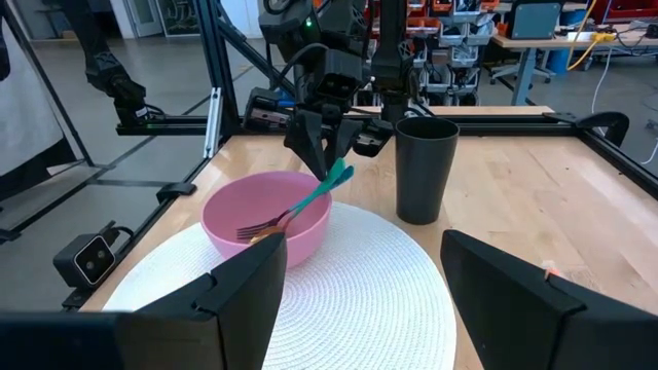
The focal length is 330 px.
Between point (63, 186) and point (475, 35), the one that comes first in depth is point (475, 35).
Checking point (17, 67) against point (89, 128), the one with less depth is point (17, 67).
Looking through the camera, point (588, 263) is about 37 centimetres away.
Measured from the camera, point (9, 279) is 155 centimetres away.
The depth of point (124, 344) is 4 centimetres.
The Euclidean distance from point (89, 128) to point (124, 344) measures 389 centimetres.
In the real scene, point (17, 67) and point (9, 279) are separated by 127 centimetres, point to point.
